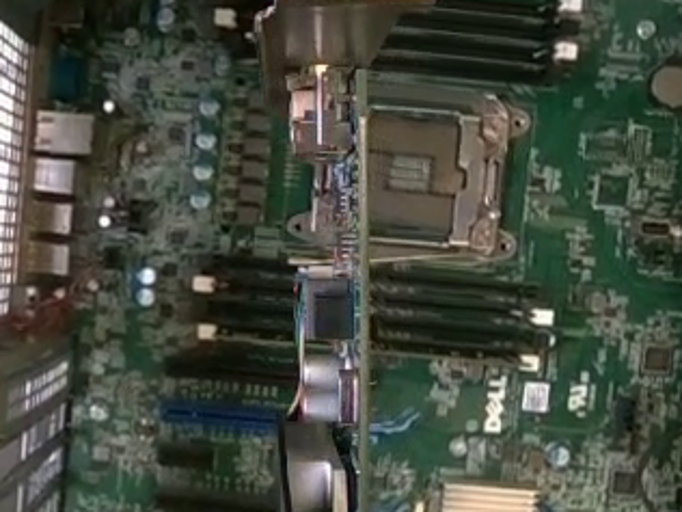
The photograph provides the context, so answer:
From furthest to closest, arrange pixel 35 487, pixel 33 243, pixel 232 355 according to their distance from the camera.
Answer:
pixel 232 355 → pixel 33 243 → pixel 35 487

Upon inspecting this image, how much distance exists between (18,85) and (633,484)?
0.320 meters

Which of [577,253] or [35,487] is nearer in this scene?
[35,487]

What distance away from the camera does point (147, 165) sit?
377 millimetres

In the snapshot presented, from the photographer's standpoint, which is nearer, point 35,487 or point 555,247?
point 35,487

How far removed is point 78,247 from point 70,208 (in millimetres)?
20

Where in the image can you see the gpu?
(326, 305)

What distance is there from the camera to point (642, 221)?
0.396 metres

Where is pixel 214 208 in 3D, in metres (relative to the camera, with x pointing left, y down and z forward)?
(0.057, -0.021, 0.379)

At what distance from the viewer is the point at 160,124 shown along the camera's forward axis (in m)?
0.378

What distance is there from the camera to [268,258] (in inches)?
14.92

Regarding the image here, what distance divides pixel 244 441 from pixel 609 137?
213mm

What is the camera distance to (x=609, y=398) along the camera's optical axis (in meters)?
0.398

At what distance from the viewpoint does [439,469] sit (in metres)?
0.391

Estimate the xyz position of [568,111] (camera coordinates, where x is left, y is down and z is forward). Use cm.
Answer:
(-10.0, -6.4, 39.3)

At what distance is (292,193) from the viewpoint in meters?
0.382

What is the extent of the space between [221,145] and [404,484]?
174 millimetres

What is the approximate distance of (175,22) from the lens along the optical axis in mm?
378
